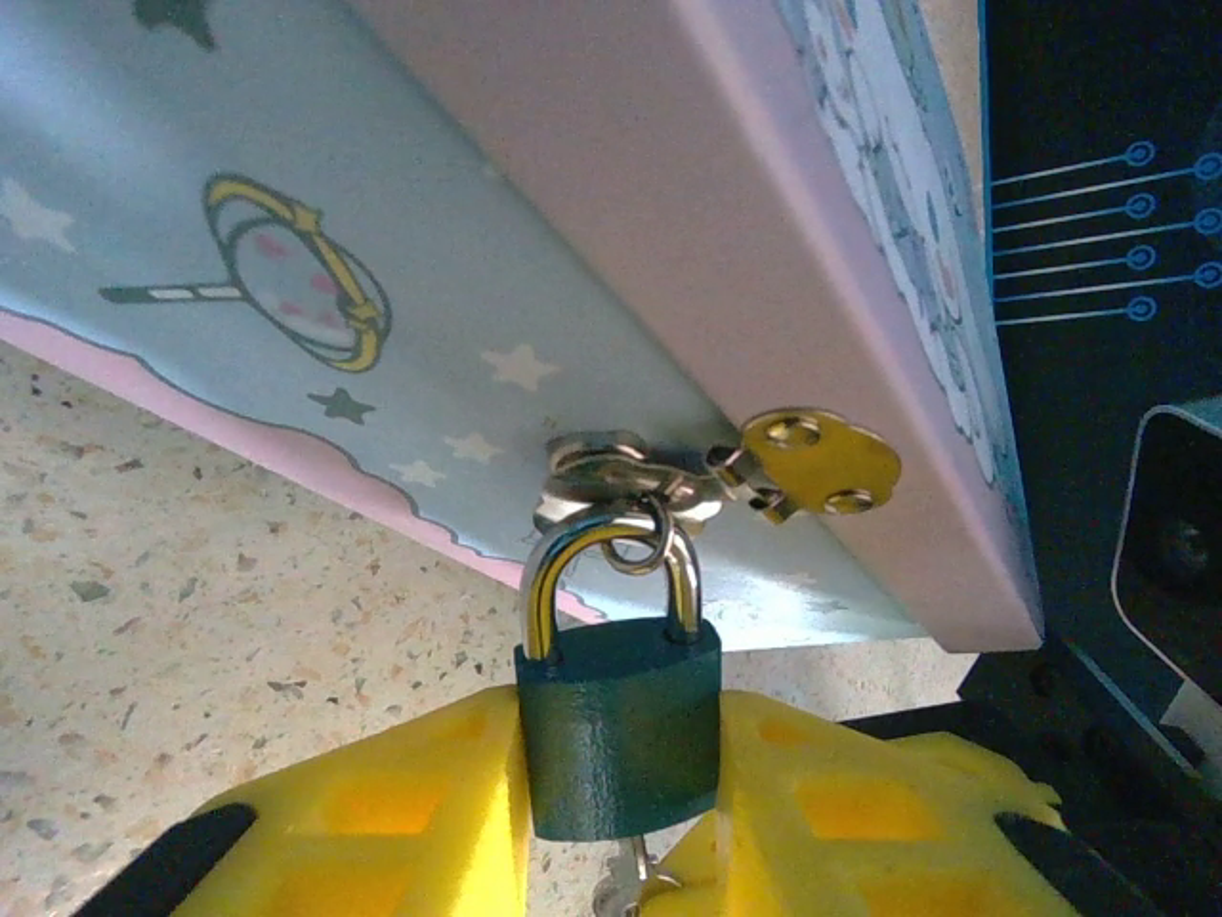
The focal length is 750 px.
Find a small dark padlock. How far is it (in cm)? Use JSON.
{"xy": [621, 696], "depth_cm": 8.3}
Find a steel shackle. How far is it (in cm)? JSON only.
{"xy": [604, 524], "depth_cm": 8.5}
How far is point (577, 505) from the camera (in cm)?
9.0
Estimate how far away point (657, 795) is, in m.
0.086
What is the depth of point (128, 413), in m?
0.105
